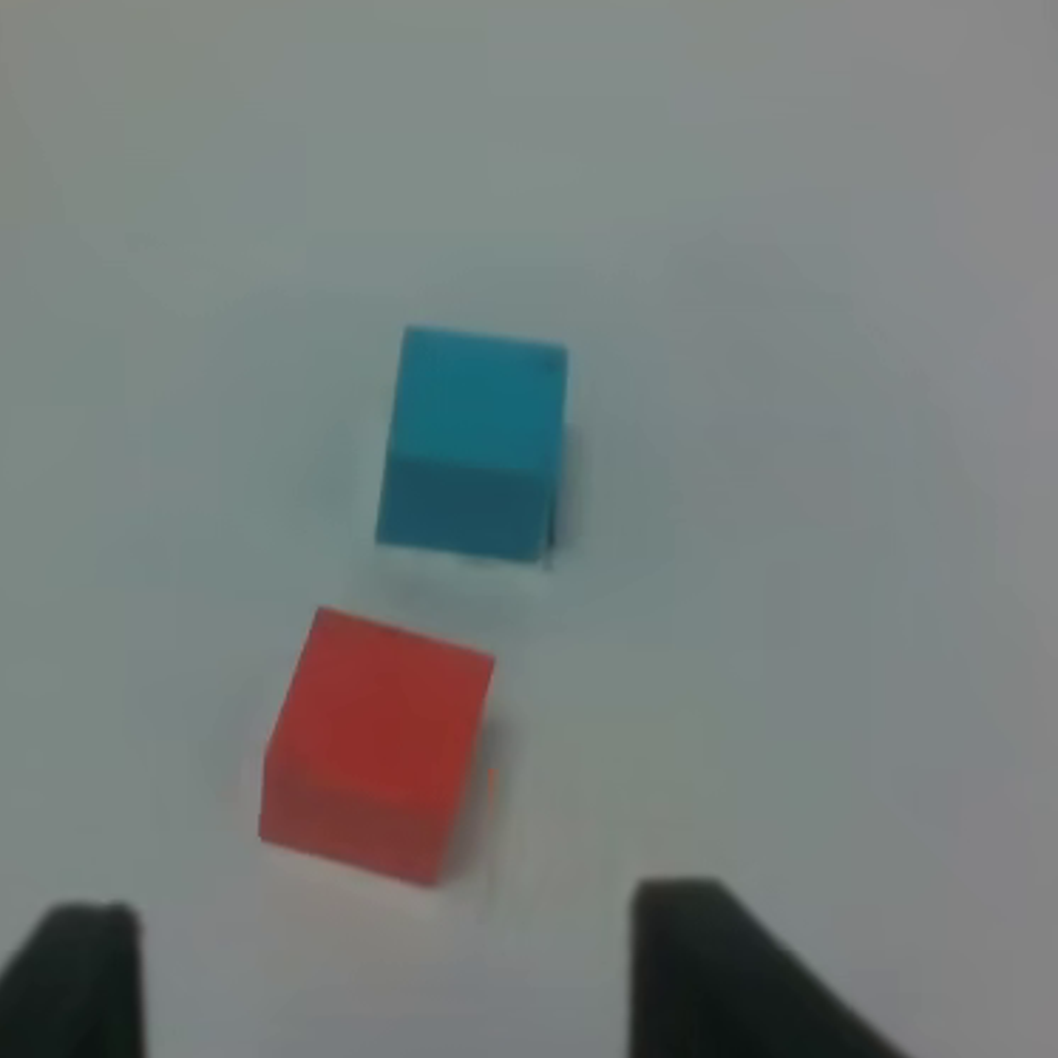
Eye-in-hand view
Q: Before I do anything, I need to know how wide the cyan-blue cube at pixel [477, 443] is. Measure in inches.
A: About 1.6 in across.
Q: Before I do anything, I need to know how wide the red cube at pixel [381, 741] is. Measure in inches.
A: About 1.6 in across.
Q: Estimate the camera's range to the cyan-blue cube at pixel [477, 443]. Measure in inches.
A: Close to 15.8 in.
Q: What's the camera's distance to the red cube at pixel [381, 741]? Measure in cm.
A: The camera is 35.8 cm from the red cube at pixel [381, 741].
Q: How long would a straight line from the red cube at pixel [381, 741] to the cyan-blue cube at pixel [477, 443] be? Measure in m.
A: Approximately 0.082 m.
